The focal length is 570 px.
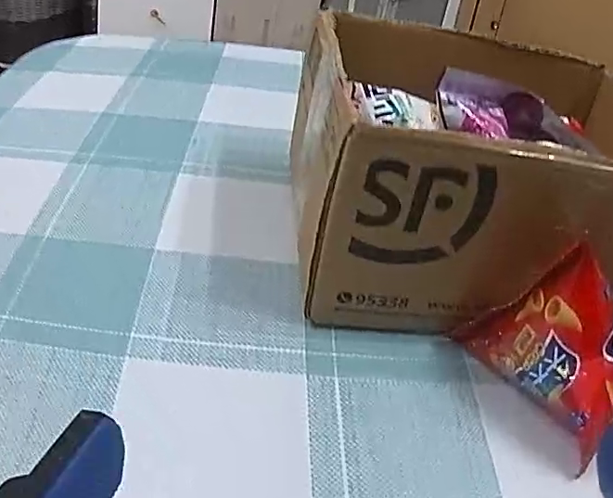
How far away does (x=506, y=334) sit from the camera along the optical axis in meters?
0.243

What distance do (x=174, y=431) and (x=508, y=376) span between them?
147 mm

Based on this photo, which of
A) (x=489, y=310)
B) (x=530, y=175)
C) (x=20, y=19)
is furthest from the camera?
(x=20, y=19)

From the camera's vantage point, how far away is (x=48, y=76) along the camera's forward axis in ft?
1.461

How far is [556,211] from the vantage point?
0.222m

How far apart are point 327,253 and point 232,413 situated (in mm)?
76

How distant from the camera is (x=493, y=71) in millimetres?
340

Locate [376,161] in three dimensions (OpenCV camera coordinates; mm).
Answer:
(26, -32, 208)

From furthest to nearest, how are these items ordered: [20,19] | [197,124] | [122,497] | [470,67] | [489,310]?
[20,19] → [197,124] → [470,67] → [489,310] → [122,497]

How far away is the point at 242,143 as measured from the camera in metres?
0.393

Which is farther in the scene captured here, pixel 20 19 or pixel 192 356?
pixel 20 19

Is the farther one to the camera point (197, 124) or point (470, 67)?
point (197, 124)

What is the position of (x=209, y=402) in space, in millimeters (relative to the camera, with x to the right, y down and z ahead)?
(-39, 61, 221)

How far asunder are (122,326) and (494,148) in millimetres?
173

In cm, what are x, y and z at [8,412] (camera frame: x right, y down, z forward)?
(-11.9, 6.3, 19.8)

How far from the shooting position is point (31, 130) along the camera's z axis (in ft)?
1.214

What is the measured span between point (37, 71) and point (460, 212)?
40.3 centimetres

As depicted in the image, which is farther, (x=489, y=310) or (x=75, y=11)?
(x=75, y=11)

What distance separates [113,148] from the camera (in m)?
0.363

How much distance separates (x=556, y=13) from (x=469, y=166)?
2206 millimetres

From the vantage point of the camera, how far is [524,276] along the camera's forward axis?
243mm

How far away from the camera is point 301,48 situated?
1602mm

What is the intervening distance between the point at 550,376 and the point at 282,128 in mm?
273
